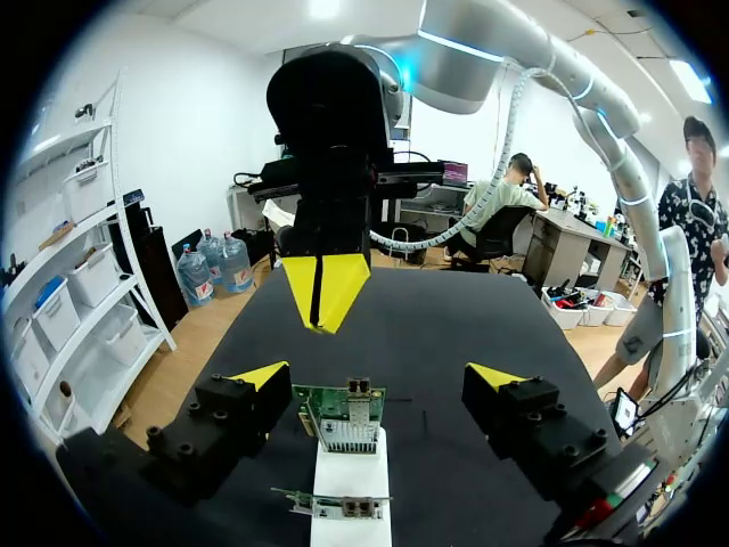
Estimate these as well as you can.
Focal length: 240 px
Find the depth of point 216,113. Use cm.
162.3 cm.
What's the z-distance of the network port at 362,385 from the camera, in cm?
14.7 cm.
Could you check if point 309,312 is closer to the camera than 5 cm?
No.
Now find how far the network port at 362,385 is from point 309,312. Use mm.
69 mm.
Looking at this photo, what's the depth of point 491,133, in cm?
224.6 cm.
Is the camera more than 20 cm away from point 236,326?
Yes.
